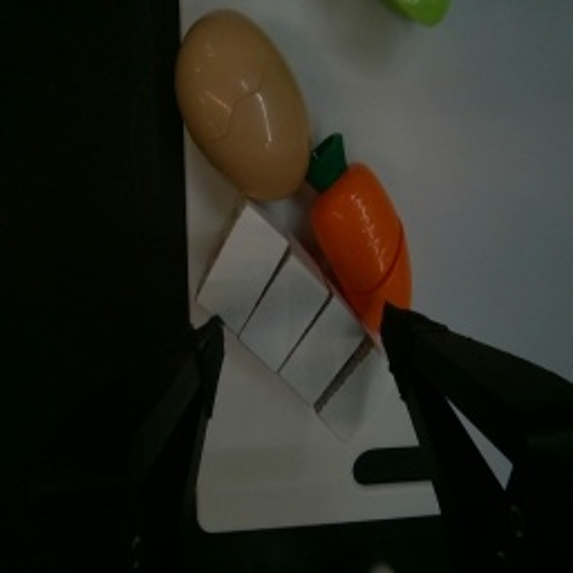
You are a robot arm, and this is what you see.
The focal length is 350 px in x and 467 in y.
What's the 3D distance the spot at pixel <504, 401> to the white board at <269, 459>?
The actual distance between the spot at pixel <504, 401> and the white board at <269, 459> is close to 143mm.
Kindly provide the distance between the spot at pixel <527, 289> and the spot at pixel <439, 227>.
Taking depth into account, the spot at pixel <527, 289> and the spot at pixel <439, 227> are 66mm apart.
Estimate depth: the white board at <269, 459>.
Along the camera's viewing axis, the white board at <269, 459> is 196mm out.
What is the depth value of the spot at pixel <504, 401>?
The z-distance from the camera to the spot at pixel <504, 401> is 77mm.
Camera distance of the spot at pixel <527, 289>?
Seen from the camera, the spot at pixel <527, 289> lies at a depth of 201mm.
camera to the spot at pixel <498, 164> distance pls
The camera depth at the spot at pixel <498, 164> is 181mm.
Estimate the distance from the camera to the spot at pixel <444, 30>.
The spot at pixel <444, 30> has a depth from the camera of 164mm.
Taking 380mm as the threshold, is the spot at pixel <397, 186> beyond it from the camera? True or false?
false
